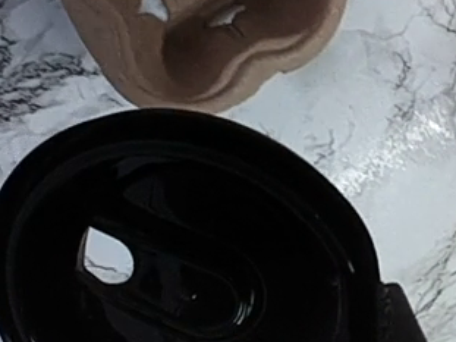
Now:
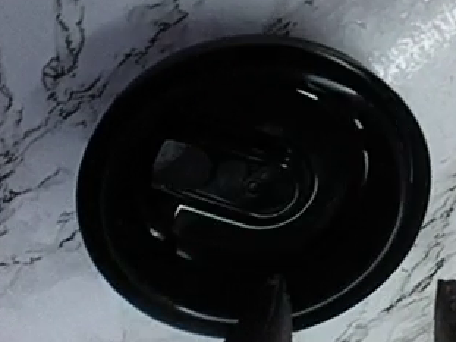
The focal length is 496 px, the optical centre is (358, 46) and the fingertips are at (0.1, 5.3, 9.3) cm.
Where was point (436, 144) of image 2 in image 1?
[443, 221]
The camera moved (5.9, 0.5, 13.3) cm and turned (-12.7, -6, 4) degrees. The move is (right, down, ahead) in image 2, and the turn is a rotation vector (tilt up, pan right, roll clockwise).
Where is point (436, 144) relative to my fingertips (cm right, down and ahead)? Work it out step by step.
In image 1: (443, 221)
Lens distortion: too large to triangulate
Estimated depth ≈ 14.7 cm
Right of the camera = (x − centre x) × depth ÷ focal length = (436 − 358) × 14.7 ÷ 496 = 2.3 cm
Down from the camera = (y − centre y) × depth ÷ focal length = (144 − 46) × 14.7 ÷ 496 = 2.9 cm
From the fingertips = (right, down, depth) − fingertips = (2.3, 2.9, 14.7) − (0.1, 5.3, 9.3) = (2.2, -2.4, 5.4) cm
Between the fingers? no
